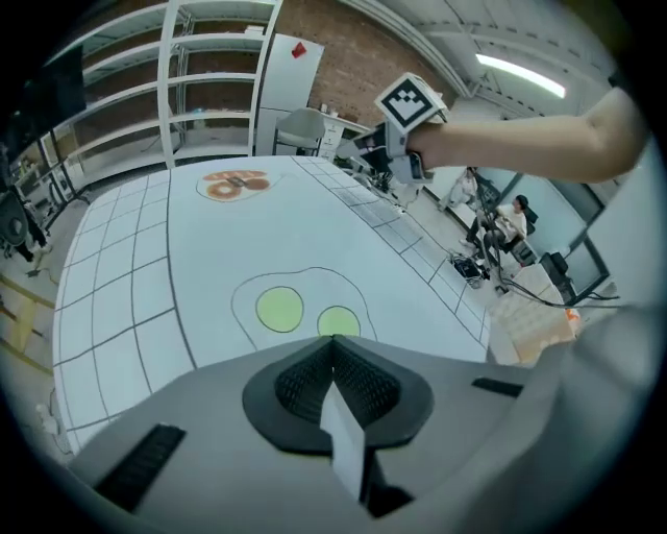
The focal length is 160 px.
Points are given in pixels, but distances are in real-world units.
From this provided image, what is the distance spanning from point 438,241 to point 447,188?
83.37 inches

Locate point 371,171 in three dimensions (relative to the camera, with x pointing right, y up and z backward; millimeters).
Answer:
(668, 1485, -2328)

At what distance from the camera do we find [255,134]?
4.733 feet

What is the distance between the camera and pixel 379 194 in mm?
2107

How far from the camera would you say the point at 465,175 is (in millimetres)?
2505

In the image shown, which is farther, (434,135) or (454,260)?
(454,260)

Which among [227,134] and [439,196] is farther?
[439,196]

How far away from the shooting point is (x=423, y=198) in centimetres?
292.0

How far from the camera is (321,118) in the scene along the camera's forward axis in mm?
1117

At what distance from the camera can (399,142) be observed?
0.643 ft

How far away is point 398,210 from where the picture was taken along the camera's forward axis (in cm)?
196.7

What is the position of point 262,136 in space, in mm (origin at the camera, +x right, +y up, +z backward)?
(-802, 1474, -1458)

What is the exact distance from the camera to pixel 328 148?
6.408ft

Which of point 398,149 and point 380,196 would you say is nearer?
point 398,149

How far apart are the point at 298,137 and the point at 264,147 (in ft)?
2.079

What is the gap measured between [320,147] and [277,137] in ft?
2.533

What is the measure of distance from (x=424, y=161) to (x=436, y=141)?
4.0 cm
